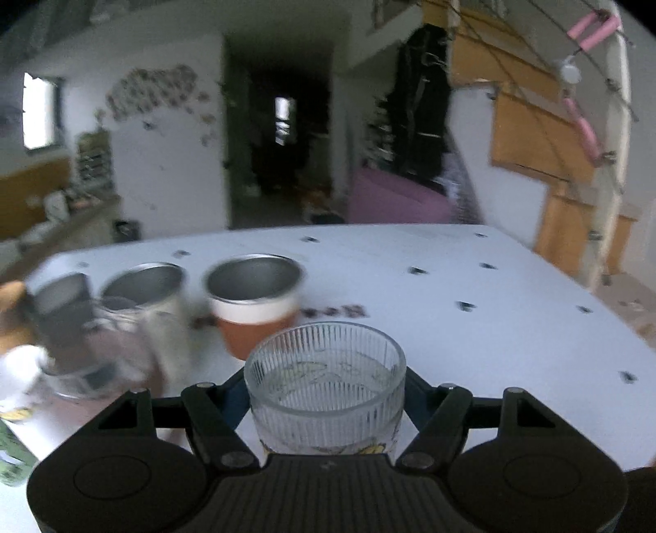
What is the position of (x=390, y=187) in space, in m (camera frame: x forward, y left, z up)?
(1.114, -0.244, 0.428)

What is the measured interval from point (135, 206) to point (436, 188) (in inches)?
107.94

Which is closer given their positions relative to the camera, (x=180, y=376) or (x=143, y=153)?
(x=180, y=376)

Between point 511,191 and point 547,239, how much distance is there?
0.163 metres

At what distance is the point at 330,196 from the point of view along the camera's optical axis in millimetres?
2859

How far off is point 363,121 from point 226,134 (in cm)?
129.4

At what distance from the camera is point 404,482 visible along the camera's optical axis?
2.01 inches

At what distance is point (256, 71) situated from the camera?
296.9 cm

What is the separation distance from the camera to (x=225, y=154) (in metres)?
2.518

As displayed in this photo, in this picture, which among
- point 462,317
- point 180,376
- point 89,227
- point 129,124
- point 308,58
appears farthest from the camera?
point 308,58

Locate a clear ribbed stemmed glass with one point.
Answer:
(325, 381)

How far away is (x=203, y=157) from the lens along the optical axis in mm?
2395

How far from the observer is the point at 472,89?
677 mm

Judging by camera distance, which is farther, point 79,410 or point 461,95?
point 461,95

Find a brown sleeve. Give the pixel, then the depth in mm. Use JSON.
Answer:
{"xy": [251, 335], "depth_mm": 230}

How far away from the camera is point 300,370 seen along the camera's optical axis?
0.144 metres

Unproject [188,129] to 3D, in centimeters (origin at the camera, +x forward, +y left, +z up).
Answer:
(222.1, 123.9, 150.6)

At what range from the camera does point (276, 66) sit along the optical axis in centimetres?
299.9

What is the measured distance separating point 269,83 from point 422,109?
10.317 ft
